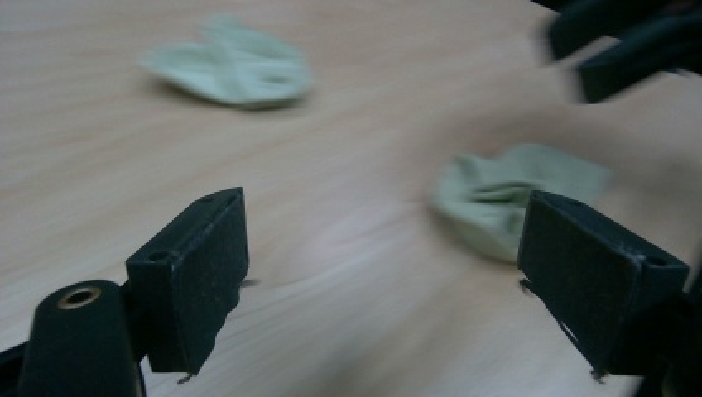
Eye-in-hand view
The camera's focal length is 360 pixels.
How far off is the point at (325, 164) from whoever took this picture? Round it. Tell me briefly. Roughly 8 inches from the viewpoint.
What's the depth to the point at (317, 282)? Round it. Tell me briefly. Depth: 6 inches.
does the point at (480, 114) sit closer to the lens than the point at (146, 344) does
Write 1 for yes and 0 for no. 0
I want to know how far the point at (111, 318) is from the camera. Round it. Tell me briefly. Looks like 2 inches.
